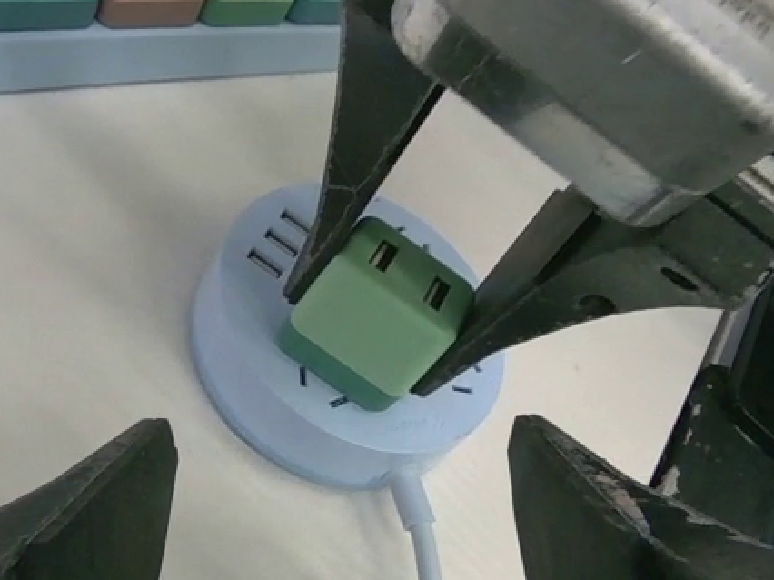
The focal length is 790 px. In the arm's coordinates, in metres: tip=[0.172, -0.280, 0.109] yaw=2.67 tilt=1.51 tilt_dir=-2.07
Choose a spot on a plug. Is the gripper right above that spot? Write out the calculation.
Plug: pixel (380, 315)
Going straight down, the gripper lands at: (341, 433)
Offset right in the image ≈ 0.024 m
Offset up in the image ≈ 0.055 m
Image right, in the arm's axes = (cos(yaw), sin(yaw)) = (cos(2.67), sin(2.67)) = (-0.891, 0.454)
Image up, in the arm's axes = (-sin(yaw), cos(yaw)) = (-0.454, -0.891)
Move = offset right × image right + offset up × image up = 0.024 × (-0.891, 0.454) + 0.055 × (-0.454, -0.891) = (-0.046, -0.038) m
Goal = tip + move = (0.172, -0.280) + (-0.046, -0.038) = (0.126, -0.318) m
Distance to move = √((-0.046)² + (-0.038)²) = 0.060 m
Lined up (within 0.02 m)? 0.060 ≥ 0.02, so no
